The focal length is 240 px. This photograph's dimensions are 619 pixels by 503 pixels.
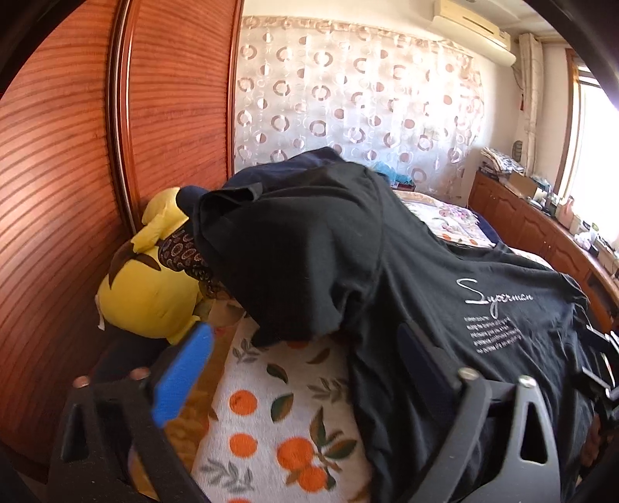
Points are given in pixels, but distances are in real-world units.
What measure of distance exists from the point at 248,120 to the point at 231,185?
1.922 meters

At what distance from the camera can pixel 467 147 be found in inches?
62.65

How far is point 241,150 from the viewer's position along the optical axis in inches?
76.74

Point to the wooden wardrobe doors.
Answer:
(77,155)

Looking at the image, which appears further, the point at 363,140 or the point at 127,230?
the point at 363,140

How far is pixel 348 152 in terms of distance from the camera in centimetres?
186.9

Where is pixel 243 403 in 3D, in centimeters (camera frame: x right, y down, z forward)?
(-4.5, 10.6, 15.0)

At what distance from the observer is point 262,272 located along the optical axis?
17.1 cm

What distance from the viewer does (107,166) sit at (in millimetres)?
394

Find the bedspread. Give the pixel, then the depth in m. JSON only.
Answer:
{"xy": [271, 418], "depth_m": 0.144}

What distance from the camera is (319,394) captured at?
16.4 cm

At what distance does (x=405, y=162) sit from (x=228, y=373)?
213.1 centimetres

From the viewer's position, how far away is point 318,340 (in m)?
0.206

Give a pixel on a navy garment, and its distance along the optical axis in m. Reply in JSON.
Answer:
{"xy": [302, 159], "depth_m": 0.332}

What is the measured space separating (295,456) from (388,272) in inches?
6.24

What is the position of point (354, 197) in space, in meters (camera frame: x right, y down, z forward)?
(0.044, -0.055, 0.200)

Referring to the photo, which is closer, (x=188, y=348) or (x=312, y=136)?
(x=188, y=348)

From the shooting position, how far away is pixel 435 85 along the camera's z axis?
1367mm

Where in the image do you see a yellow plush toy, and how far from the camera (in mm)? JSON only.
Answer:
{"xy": [155, 286], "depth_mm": 359}

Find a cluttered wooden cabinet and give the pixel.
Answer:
[542, 228]

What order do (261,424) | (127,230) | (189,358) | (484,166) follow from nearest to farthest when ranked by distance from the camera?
(189,358)
(261,424)
(127,230)
(484,166)

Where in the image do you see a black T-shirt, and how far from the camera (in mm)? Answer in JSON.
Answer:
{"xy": [445, 271], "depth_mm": 281}

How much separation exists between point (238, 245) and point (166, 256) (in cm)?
10.6
